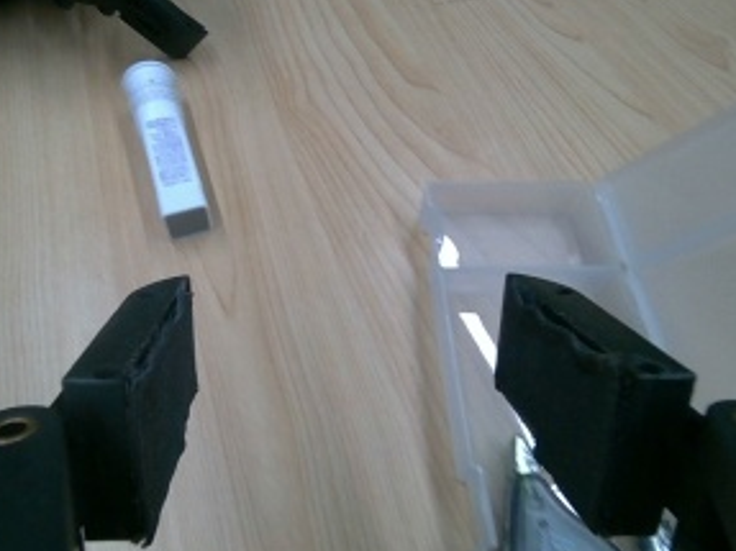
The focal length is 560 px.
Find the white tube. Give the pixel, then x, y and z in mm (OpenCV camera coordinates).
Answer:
[167,149], at (-87, -54, 232)

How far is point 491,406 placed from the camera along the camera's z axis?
0.21 meters

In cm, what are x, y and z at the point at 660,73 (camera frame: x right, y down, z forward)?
(15.7, -11.0, 32.2)

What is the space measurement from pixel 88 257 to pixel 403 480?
155mm

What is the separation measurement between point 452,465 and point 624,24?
28.4cm

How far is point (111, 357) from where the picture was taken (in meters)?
0.07

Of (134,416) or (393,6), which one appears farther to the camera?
(393,6)

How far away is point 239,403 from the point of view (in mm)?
199

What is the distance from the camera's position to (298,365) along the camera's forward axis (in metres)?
0.21

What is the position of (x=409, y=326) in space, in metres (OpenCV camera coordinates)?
(0.015, 0.020, 0.224)

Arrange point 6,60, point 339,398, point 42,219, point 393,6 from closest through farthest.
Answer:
point 339,398 → point 42,219 → point 6,60 → point 393,6

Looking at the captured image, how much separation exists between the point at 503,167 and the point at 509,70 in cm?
7.2

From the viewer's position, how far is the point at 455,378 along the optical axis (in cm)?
21.4

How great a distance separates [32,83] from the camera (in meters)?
0.27

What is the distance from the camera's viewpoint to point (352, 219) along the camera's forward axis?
0.817ft

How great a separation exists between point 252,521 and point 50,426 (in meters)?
0.14

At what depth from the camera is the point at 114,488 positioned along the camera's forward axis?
0.07 m

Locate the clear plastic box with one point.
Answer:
[526, 211]

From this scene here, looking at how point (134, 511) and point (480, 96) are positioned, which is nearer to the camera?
point (134, 511)
